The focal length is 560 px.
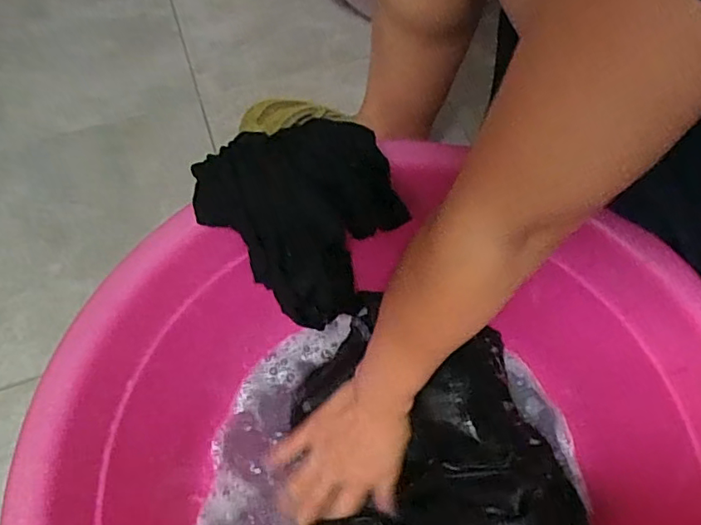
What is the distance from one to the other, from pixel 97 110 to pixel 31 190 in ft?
0.441

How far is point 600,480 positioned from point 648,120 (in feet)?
1.212

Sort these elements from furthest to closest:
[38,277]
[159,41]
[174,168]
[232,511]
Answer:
[159,41]
[174,168]
[38,277]
[232,511]

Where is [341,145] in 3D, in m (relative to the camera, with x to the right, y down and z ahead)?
(-0.006, -0.087, 0.414)

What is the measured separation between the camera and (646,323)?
0.410 metres

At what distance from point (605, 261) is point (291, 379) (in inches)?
11.96

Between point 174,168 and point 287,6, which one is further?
point 287,6

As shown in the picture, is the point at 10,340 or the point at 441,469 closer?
the point at 441,469

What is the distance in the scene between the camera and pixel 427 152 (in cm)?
42.6

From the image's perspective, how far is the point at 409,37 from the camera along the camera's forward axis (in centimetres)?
44.1

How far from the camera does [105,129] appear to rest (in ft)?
2.316

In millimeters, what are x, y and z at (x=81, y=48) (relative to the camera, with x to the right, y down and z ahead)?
(-363, -289, 752)

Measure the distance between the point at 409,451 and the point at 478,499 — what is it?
2.77 inches

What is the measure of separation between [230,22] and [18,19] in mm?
338

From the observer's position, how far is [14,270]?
0.618 metres

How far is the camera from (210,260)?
42.5 cm

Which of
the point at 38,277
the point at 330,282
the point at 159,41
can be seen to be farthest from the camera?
the point at 159,41

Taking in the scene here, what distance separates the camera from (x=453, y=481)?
0.460 m

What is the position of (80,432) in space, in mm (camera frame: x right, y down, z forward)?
(-174, 109, 358)

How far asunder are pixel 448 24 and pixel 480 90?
0.830 feet

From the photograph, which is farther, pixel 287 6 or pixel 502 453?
pixel 287 6

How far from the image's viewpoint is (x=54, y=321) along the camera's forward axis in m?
0.593

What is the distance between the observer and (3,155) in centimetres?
69.0
